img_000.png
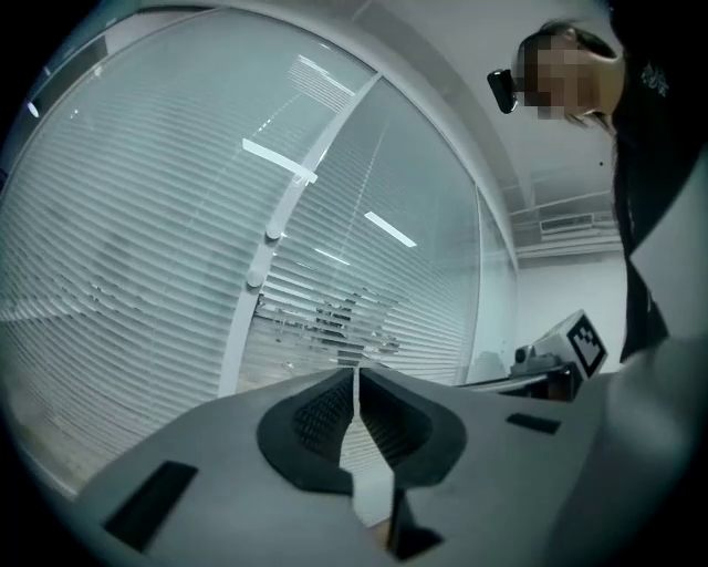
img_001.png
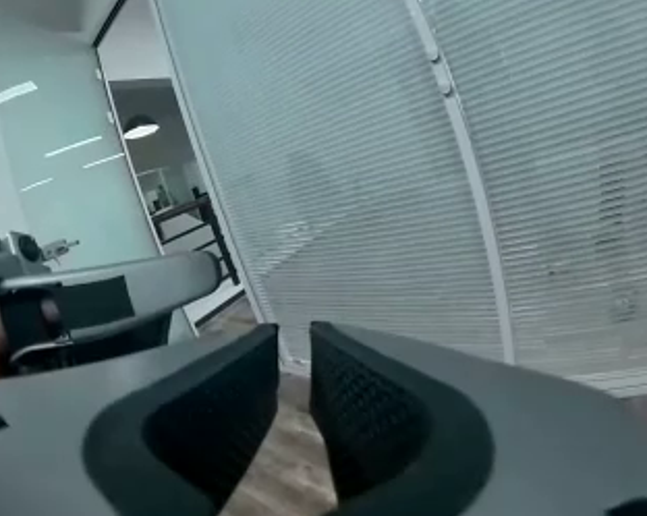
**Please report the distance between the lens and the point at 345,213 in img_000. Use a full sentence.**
The distance between the lens and the point at 345,213 in img_000 is 44.6cm.

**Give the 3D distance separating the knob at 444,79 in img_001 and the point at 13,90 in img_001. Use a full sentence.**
A string stretched from the knob at 444,79 in img_001 to the point at 13,90 in img_001 would measure 242.6cm.

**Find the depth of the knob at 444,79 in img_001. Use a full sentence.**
The estimated depth of the knob at 444,79 in img_001 from the camera is 72.8cm.

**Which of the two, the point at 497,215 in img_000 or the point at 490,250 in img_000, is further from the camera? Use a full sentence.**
Of the point at 497,215 in img_000 and the point at 490,250 in img_000, the camera is farther from the point at 497,215 in img_000.

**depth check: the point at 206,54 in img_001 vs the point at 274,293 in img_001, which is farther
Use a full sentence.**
From the camera's viewpoint, the farther of the point at 206,54 in img_001 and the point at 274,293 in img_001 is the point at 274,293 in img_001.

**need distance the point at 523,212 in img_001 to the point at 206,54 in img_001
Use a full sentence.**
Measured in 3D, the distance from the point at 523,212 in img_001 to the point at 206,54 in img_001 is 132.7cm.

